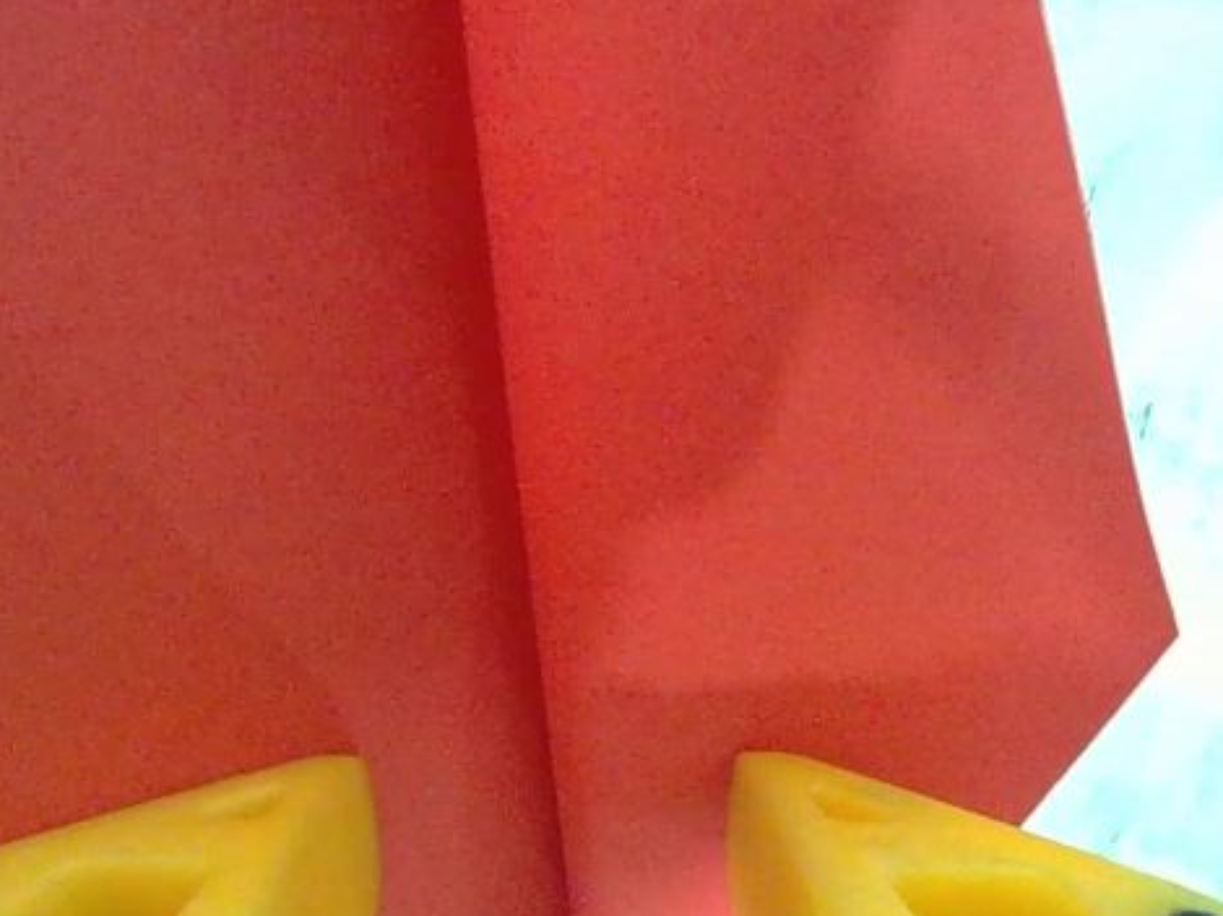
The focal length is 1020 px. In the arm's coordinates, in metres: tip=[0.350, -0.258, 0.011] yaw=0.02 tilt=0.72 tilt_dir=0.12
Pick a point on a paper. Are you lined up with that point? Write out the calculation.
Paper: at (745, 256)
Going straight down, the gripper lands at: (543, 802)
Gap right in the image: about 0.020 m
Gap up in the image: about 0.049 m
Image right, in the arm's axes = (cos(yaw), sin(yaw)) = (cos(0.02), sin(0.02)) = (1.000, 0.020)
Image up, in the arm's axes = (-sin(yaw), cos(yaw)) = (-0.020, 1.000)
Move = gap right * image right + gap up * image up = 0.020 * (1.000, 0.020) + 0.049 * (-0.020, 1.000) = (0.019, 0.049) m
Goal = tip + move = (0.350, -0.258) + (0.019, 0.049) = (0.369, -0.209) m
Distance to move = sqrt(0.019^2 + 0.049^2) = 0.053 m
Lined up (within 0.02 m)? 0.053 >= 0.02, so no
